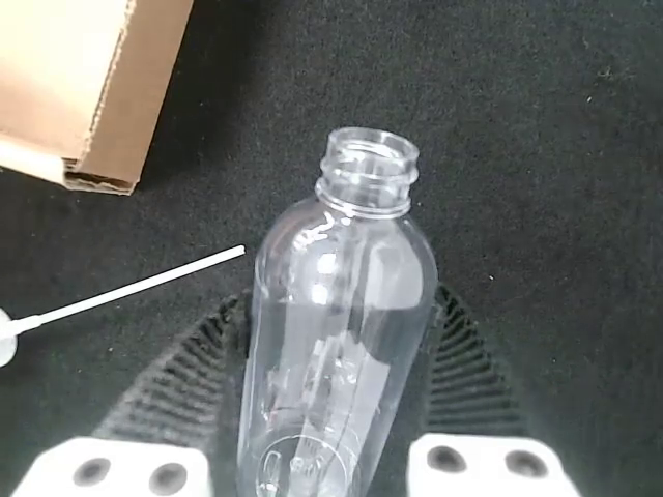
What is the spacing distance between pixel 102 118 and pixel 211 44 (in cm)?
6.6

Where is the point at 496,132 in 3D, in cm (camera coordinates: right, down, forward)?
(6.6, -4.3, 18.2)

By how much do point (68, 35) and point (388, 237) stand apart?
149 mm

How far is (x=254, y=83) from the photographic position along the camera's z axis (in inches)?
7.05

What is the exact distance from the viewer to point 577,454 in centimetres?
18.9

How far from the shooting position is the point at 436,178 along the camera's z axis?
183mm

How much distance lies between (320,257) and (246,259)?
69 millimetres

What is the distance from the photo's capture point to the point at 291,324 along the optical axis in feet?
0.400

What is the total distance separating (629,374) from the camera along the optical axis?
188 millimetres

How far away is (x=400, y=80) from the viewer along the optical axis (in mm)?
181

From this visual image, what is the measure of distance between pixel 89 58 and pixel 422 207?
138mm

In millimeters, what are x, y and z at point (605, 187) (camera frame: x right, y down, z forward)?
(109, -22, 185)

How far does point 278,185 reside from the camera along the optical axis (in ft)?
0.594

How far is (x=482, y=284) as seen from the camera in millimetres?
185

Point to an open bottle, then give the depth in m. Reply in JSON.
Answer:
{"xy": [338, 342], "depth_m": 0.121}
